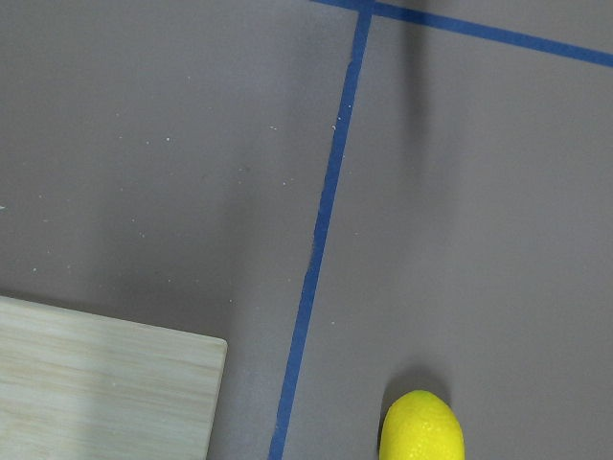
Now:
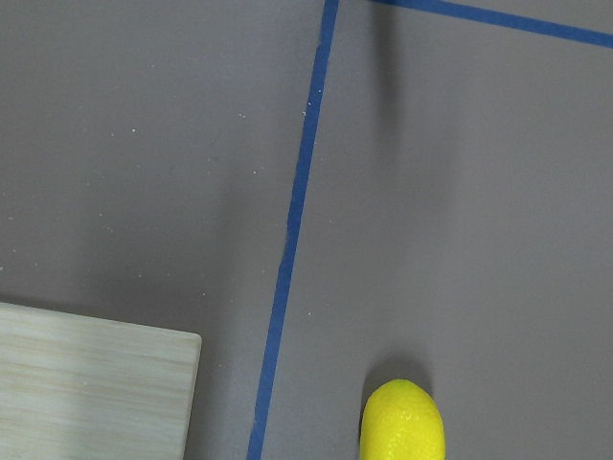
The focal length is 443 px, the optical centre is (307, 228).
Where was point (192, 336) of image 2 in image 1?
[217, 341]
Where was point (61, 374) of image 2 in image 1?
[91, 374]
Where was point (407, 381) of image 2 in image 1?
[428, 393]
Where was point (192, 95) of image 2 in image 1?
[226, 106]
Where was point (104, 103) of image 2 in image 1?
[140, 111]
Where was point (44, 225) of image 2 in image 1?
[77, 228]
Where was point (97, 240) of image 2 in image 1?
[128, 244]
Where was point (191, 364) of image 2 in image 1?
[216, 369]
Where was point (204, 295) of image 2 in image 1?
[231, 302]
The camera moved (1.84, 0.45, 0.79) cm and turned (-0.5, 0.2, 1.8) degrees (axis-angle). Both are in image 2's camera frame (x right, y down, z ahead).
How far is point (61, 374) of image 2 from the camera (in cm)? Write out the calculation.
Same point in image 1: (91, 374)
Lens distortion: small
Without the rotation = (91, 374) rotated by (0.5, -0.2, -1.8) degrees = (94, 377)
Disparity in x = 94 - 61 = 33 px
Pixels from centre = 94 - 307 = -213 px
Depth = (focal length · move right - pixels from centre · move ahead) / disparity = (443 · 1.84 - (-213) · 0.79) / 33 = (815.12 - (-168.27)) / 33 = 983.39 / 33 = 29.8 cm
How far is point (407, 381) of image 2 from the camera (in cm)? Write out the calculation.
Same point in image 1: (428, 393)
Lens distortion: small
Without the rotation = (428, 393) rotated by (0.5, -0.2, -1.8) degrees = (431, 385)
Disparity in x = 431 - 407 = 24 px
Pixels from centre = 431 - 307 = 124 px
Depth = (focal length · move right - pixels from centre · move ahead) / disparity = (443 · 1.84 - 124 · 0.79) / 24 = (815.12 - 97.96) / 24 = 717.16 / 24 = 29.9 cm
